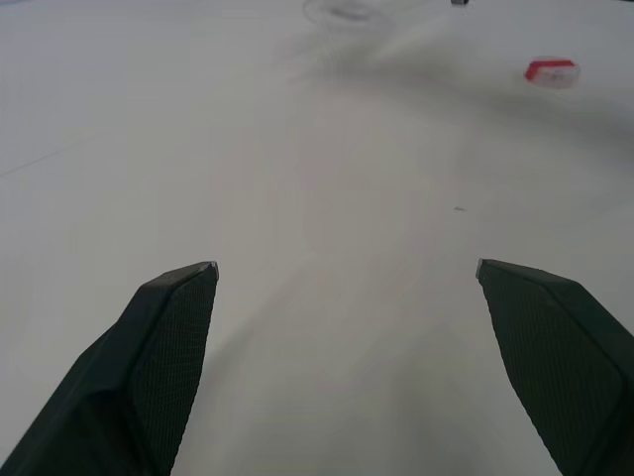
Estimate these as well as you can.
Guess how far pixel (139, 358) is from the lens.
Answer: 6.0 cm
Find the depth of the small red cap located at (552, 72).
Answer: 33.5 cm
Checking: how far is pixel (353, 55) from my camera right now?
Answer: 37.0 cm
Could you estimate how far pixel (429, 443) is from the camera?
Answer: 10.4 cm
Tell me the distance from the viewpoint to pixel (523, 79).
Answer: 32.8 cm
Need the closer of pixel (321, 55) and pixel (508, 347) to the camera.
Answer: Pixel (508, 347)
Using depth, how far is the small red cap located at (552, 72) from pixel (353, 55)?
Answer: 17.6 cm
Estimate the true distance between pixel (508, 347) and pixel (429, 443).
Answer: 3.7 cm
